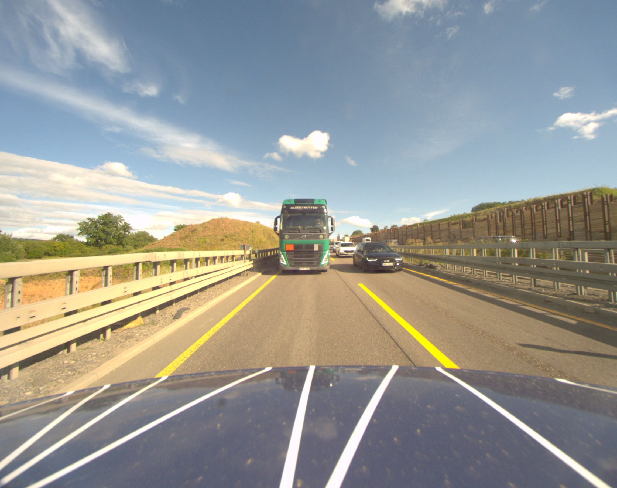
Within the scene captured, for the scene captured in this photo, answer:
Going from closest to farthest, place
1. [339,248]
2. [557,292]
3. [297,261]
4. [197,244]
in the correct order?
[557,292] → [297,261] → [339,248] → [197,244]

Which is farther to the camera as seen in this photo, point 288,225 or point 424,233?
point 424,233

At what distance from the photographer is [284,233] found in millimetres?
11441

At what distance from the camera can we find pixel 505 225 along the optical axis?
92.2 ft

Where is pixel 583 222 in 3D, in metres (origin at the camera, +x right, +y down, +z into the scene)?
(22.67, -1.76, 19.83)

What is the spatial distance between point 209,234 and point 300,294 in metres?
73.6

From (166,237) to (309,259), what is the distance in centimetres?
8088

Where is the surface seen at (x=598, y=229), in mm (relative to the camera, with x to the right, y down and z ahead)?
(22660, -1178, 18799)

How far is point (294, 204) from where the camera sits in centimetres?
1154

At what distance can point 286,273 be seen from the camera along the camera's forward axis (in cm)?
1215

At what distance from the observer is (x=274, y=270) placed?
14709mm

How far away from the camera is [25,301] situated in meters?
28.4

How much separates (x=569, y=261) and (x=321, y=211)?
35.7 ft

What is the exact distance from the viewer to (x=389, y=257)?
37.6 feet

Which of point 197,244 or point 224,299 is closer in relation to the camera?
point 224,299

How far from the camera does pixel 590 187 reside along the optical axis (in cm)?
5313

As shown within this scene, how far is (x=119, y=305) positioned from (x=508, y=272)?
32.4 ft

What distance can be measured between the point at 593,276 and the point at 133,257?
1768 inches

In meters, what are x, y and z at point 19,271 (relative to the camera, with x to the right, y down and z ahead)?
(-41.87, 3.91, 36.28)

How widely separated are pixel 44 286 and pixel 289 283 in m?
7.71

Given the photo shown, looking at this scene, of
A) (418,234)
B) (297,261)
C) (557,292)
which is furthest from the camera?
(418,234)

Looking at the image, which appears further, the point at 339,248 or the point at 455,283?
the point at 339,248

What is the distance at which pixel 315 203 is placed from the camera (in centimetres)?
1206
